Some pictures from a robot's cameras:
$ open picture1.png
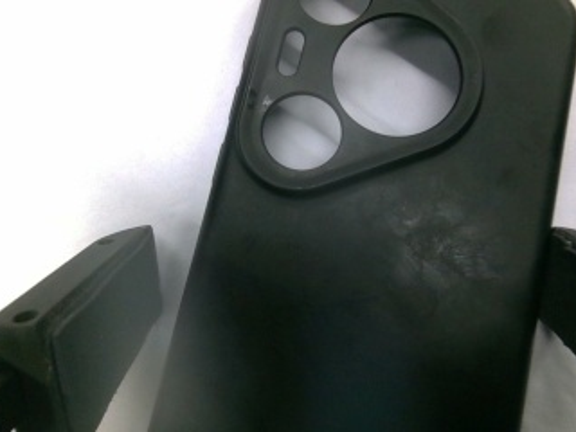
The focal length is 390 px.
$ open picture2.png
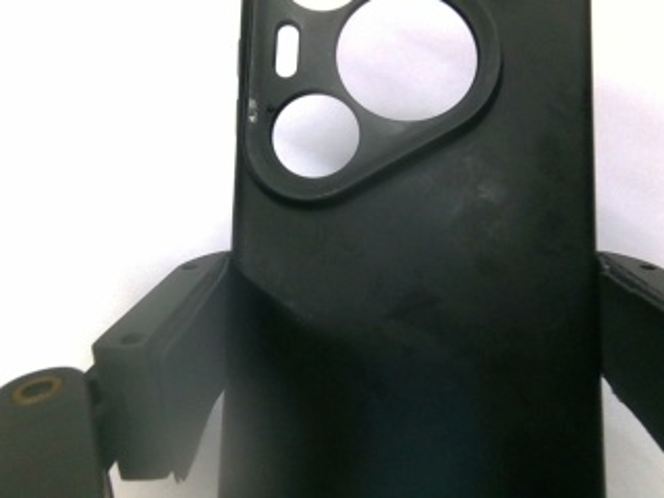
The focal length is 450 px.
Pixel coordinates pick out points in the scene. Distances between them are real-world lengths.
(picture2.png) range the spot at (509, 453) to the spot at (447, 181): 4.7 centimeters
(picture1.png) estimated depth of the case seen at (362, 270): 7.6 centimeters
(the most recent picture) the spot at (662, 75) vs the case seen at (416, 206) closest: the case seen at (416, 206)
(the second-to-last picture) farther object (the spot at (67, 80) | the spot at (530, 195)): the spot at (67, 80)
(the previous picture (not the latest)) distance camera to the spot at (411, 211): 7.6 centimeters
